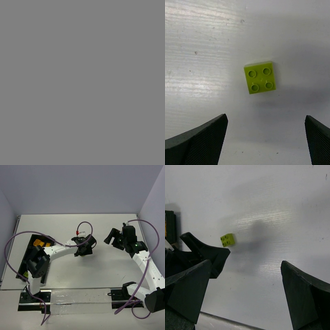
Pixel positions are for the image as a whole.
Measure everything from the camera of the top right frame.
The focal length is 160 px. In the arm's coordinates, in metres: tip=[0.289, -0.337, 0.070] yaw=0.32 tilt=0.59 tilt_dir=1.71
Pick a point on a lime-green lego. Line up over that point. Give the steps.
Lime-green lego: pixel (260, 77)
Where the gripper would land: (262, 98)
Offset right in the picture ≈ -0.003 m
Offset up in the picture ≈ 0.030 m
Picture right, in the arm's axes = (cos(yaw), sin(yaw)) = (cos(0.32), sin(0.32)) = (0.949, 0.315)
Picture up, in the arm's axes = (-sin(yaw), cos(yaw)) = (-0.315, 0.949)
Move = offset right · picture right + offset up · picture up = -0.003 · (0.949, 0.315) + 0.030 · (-0.315, 0.949) = (-0.012, 0.028) m
Target = tip + move = (0.289, -0.337) + (-0.012, 0.028) = (0.277, -0.309) m
Distance to move = √((-0.012)² + 0.028²) = 0.030 m
Lined up before moving (within 0.02 m)? 0.030 ≥ 0.02, so no
